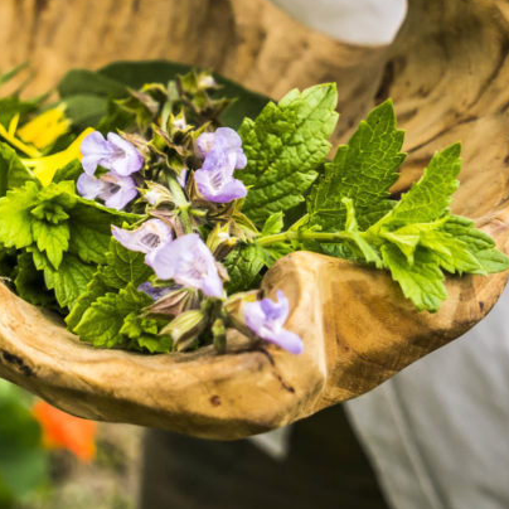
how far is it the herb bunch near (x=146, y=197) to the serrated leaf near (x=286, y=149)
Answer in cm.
About 3.9 centimetres

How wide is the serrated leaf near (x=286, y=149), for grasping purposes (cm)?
About 2.2 centimetres

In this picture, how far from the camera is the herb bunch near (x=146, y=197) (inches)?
About 13.9 inches

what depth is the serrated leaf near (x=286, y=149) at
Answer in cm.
About 36.9 centimetres

